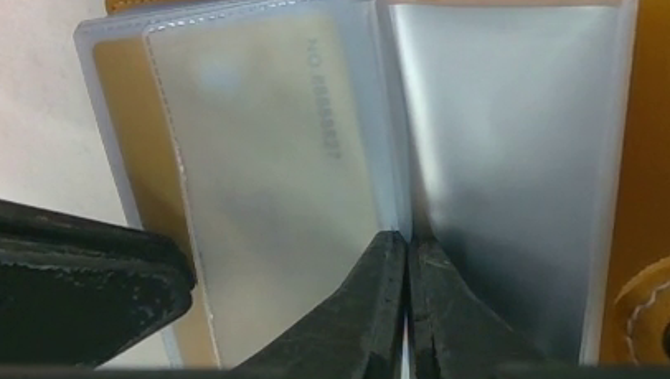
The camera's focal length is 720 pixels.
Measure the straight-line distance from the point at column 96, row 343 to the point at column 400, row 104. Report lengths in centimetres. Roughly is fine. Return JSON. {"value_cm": 8}
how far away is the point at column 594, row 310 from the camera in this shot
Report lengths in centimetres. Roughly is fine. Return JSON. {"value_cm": 11}
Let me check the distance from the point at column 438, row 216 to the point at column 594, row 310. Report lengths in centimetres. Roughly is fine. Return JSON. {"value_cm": 3}
